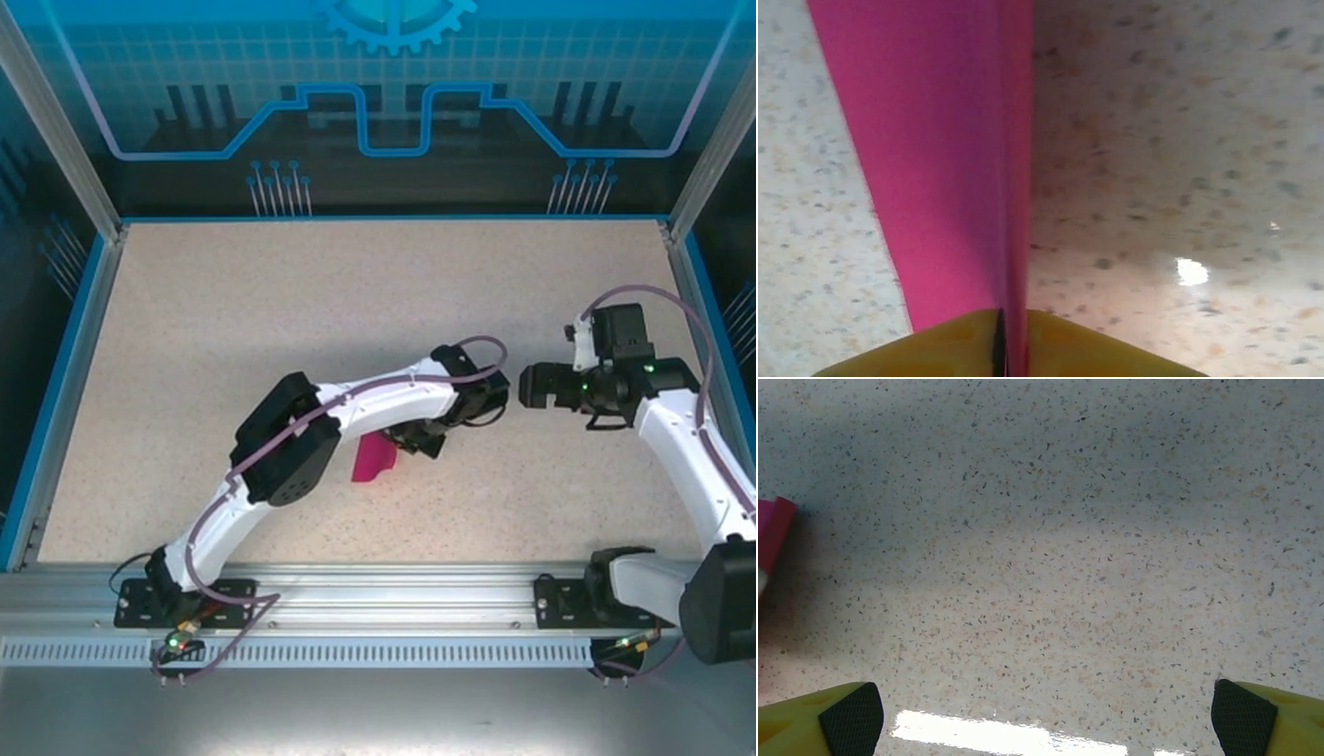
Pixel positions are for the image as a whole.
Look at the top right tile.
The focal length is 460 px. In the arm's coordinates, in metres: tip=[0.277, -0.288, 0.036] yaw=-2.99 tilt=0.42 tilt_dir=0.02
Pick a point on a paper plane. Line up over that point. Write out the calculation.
Paper plane: at (933, 91)
Going straight down, the gripper lands at: (1050, 261)
Gap right in the image ≈ -0.031 m
Gap up in the image ≈ 0.039 m
Image right, in the arm's axes = (cos(yaw), sin(yaw)) = (cos(-2.99), sin(-2.99)) = (-0.989, -0.151)
Image up, in the arm's axes = (-sin(yaw), cos(yaw)) = (0.151, -0.989)
Move = gap right * image right + gap up * image up = -0.031 * (-0.989, -0.151) + 0.039 * (0.151, -0.989) = (0.037, -0.034) m
Goal = tip + move = (0.277, -0.288) + (0.037, -0.034) = (0.314, -0.322) m
Distance to move = sqrt(0.037^2 + (-0.034)^2) = 0.050 m
Lined up to begin with (within 0.02 m)? 0.050 >= 0.02, so no
